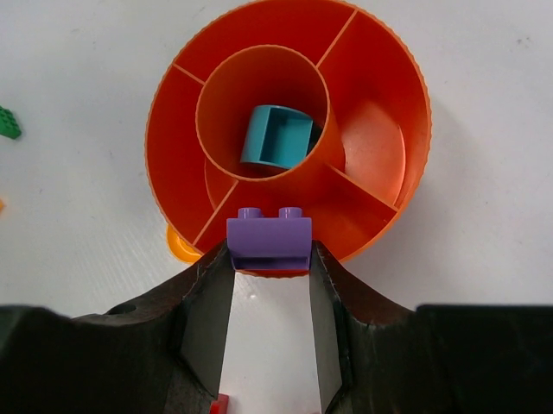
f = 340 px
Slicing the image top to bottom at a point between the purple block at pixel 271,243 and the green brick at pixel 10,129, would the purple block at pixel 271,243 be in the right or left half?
Right
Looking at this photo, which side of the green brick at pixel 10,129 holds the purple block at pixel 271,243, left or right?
Right
